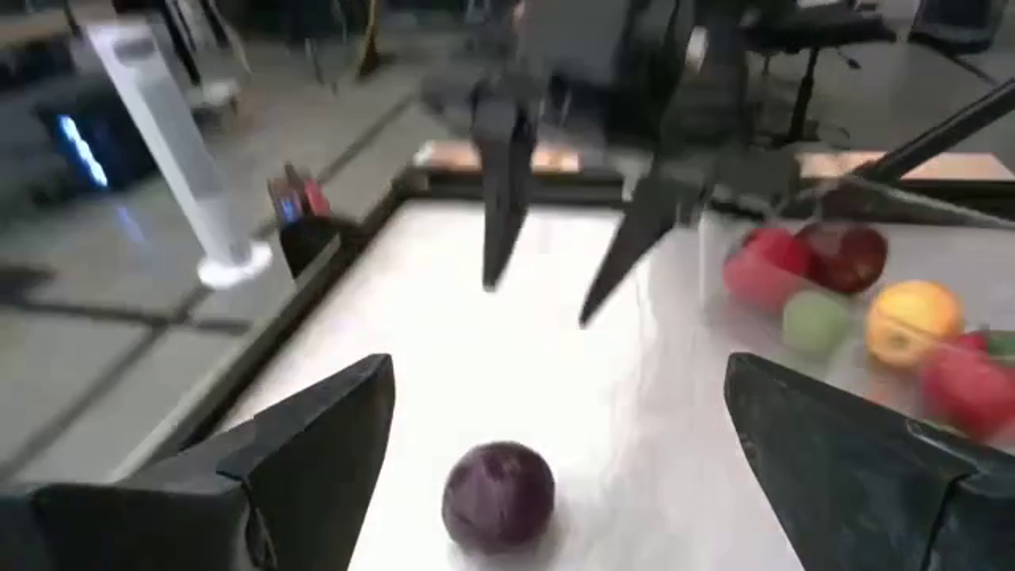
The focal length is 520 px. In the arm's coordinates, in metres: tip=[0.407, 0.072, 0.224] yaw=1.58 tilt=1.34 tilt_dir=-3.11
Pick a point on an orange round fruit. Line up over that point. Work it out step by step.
Orange round fruit: pixel (914, 316)
Where the gripper would land: below the image
Offset right in the image ≈ 0.243 m
Offset up in the image ≈ 0.192 m
Image right, in the arm's axes = (cos(yaw), sin(yaw)) = (cos(1.58), sin(1.58)) = (-0.009, 1.000)
Image up, in the arm's axes = (-sin(yaw), cos(yaw)) = (-1.000, -0.009)
Move = offset right * image right + offset up * image up = 0.243 * (-0.009, 1.000) + 0.192 * (-1.000, -0.009) = (-0.194, 0.241) m
Target = tip + move = (0.407, 0.072) + (-0.194, 0.241) = (0.213, 0.313) m
Length of the move = sqrt((-0.194)^2 + 0.241^2) = 0.309 m
Lined up before moving (within 0.02 m)? 0.309 >= 0.02, so no
